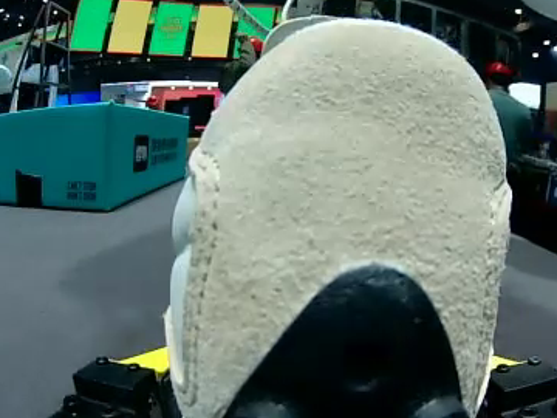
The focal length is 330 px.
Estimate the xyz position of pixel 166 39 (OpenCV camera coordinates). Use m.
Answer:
(-1.911, -2.729, 4.605)

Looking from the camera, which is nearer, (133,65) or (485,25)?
(485,25)

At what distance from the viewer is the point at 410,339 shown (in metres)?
0.05

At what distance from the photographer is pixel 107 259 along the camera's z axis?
0.810 ft

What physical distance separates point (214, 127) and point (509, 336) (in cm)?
20.0

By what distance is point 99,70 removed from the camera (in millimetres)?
4618

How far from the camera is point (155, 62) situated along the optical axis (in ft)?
15.41

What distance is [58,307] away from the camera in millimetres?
164

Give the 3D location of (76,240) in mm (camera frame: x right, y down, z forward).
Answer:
(-202, 27, 280)

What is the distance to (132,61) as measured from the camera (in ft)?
15.28

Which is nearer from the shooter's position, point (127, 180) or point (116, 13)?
point (127, 180)

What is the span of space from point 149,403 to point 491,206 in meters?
0.09

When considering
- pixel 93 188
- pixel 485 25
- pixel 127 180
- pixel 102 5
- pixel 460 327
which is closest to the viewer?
pixel 460 327

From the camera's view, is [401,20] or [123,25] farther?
[123,25]

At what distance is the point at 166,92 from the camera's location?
15.876ft

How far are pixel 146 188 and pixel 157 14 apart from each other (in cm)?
539.9

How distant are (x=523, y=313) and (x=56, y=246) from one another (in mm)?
400

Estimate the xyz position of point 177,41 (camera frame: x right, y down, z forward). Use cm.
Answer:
(-172.0, -268.6, 462.6)

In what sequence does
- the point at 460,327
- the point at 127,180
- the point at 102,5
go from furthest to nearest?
1. the point at 102,5
2. the point at 127,180
3. the point at 460,327

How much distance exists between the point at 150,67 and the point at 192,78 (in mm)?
776

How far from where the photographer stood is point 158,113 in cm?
52.8

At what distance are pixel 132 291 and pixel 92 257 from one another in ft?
0.27

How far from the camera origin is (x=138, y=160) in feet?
1.56
